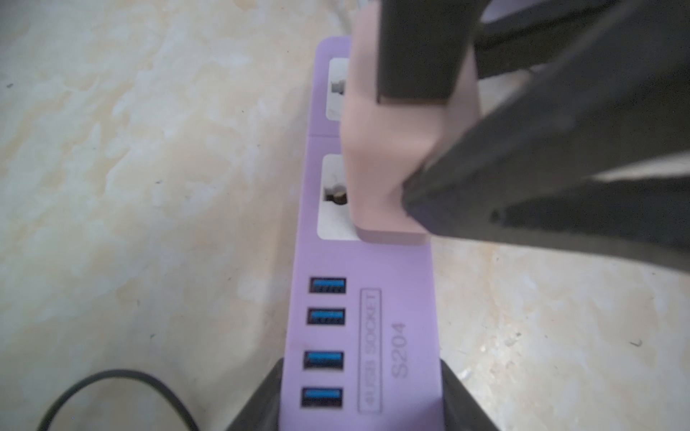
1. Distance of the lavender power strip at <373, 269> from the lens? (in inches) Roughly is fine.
3 inches or so.
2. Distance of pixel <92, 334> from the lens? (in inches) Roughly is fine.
4 inches or so.
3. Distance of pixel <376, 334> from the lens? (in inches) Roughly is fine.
3 inches or so.
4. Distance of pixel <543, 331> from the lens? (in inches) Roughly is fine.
4 inches or so.
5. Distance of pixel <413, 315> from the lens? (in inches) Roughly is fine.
3 inches or so.
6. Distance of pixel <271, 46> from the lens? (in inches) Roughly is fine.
6 inches or so.
